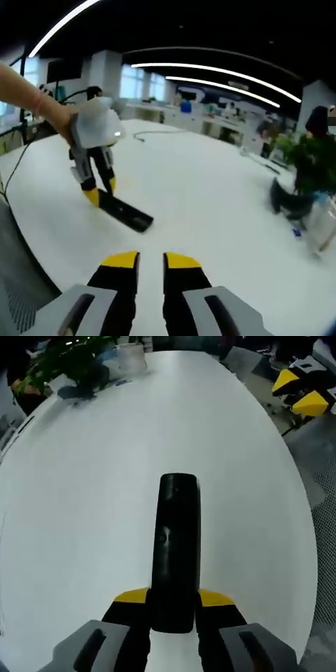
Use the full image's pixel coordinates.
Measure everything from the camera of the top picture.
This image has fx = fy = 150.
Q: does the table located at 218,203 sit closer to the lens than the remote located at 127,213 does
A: No
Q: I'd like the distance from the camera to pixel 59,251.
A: 0.16 m
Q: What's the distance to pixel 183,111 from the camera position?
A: 3.35 m
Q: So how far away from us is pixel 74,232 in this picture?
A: 0.20 m
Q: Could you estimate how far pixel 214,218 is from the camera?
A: 0.31 m
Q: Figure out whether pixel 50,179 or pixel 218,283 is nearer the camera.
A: Pixel 218,283
